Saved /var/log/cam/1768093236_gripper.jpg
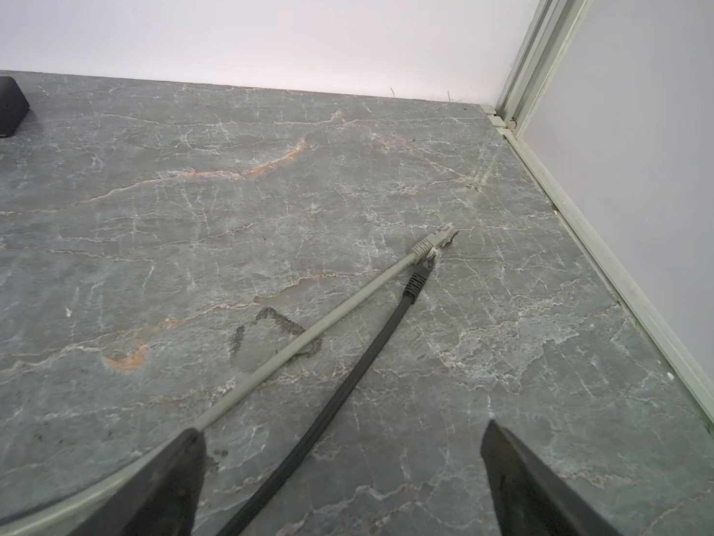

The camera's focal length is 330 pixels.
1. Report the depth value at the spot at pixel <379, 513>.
Approximately 14.2cm
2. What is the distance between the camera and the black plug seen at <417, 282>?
Approximately 21.3cm
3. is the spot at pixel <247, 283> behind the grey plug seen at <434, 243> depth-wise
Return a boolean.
False
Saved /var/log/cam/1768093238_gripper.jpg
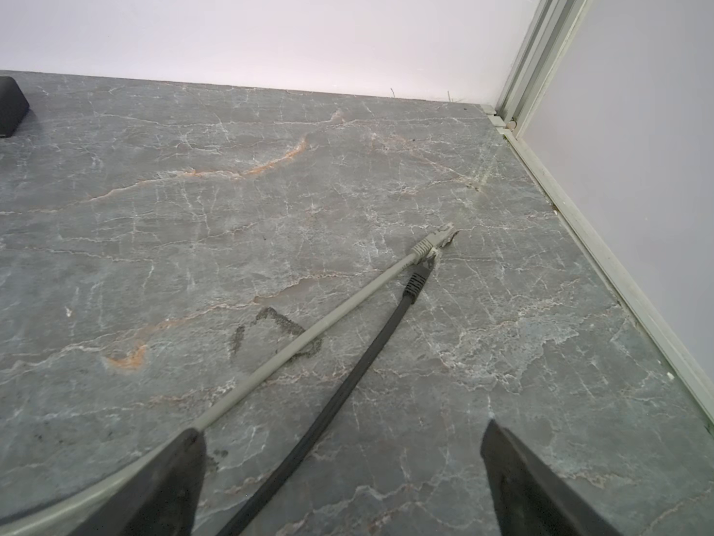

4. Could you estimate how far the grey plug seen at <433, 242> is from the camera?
Approximately 23.6cm
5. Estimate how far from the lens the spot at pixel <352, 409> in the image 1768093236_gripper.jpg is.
Approximately 16.6cm
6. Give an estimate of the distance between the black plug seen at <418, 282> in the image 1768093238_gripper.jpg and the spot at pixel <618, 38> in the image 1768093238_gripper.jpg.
Approximately 31.5cm
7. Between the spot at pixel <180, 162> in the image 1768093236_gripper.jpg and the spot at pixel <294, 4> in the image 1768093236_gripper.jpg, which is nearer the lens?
The spot at pixel <180, 162> in the image 1768093236_gripper.jpg
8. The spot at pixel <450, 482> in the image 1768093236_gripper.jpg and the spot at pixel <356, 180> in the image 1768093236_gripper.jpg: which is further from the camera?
The spot at pixel <356, 180> in the image 1768093236_gripper.jpg
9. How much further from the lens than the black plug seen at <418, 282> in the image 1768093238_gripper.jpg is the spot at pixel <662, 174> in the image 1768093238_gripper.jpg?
Approximately 7.2cm
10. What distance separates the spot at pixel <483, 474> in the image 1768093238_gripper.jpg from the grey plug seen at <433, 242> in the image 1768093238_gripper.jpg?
Approximately 13.3cm
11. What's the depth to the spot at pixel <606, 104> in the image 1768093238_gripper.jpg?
Approximately 32.9cm
